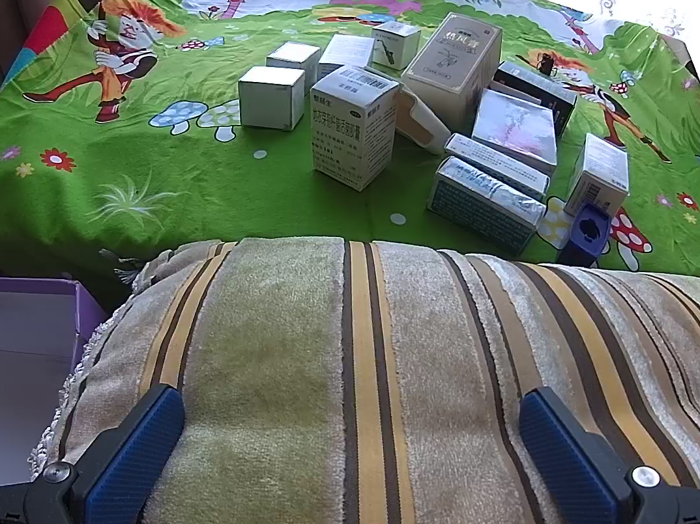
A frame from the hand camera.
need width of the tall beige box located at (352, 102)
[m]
0.053 m

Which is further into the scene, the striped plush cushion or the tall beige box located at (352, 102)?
the tall beige box

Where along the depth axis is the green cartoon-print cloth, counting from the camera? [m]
0.278 m

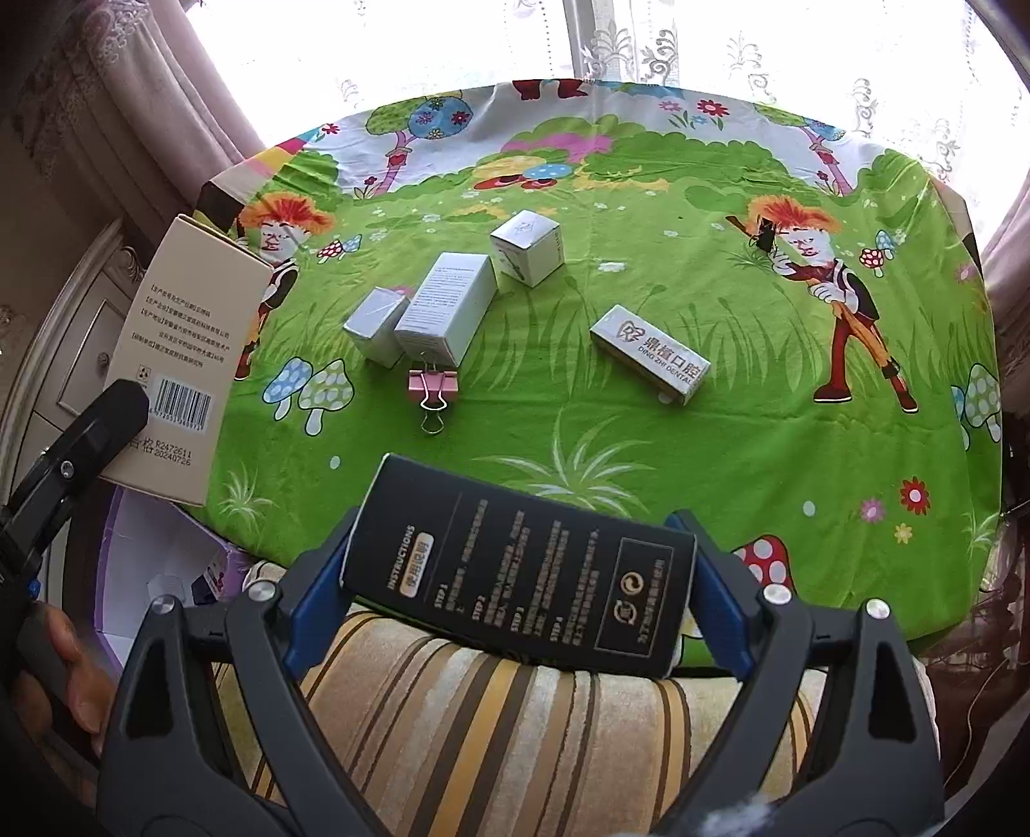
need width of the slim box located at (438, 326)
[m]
0.052 m

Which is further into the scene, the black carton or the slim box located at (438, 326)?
the slim box

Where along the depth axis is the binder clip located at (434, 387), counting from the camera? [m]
0.253 m

